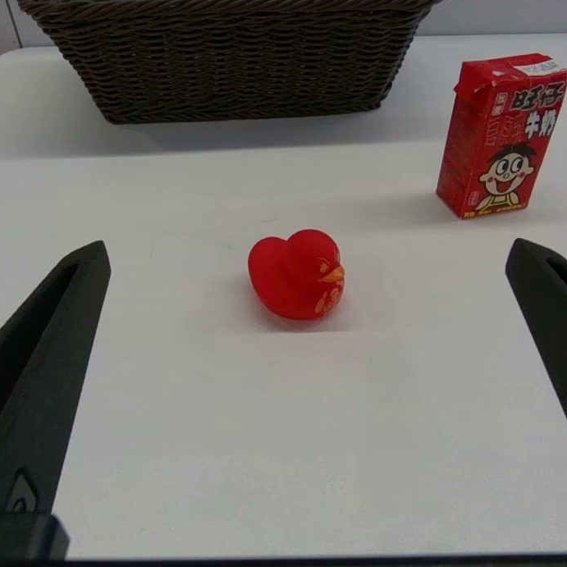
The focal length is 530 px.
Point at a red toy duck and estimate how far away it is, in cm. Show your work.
Pixel: (297, 273)
Opposite edges: (252, 287), (343, 267)
Apparent span = √((343 - 252)² + (287 - 267)²) = 93 px
Actual span ≈ 4.4 cm
Distance = focal length × actual span / apparent span = 530 × 4.4 / 93 = 25.1 cm
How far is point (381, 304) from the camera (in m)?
0.27
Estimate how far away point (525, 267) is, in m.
0.11
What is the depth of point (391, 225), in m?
0.32
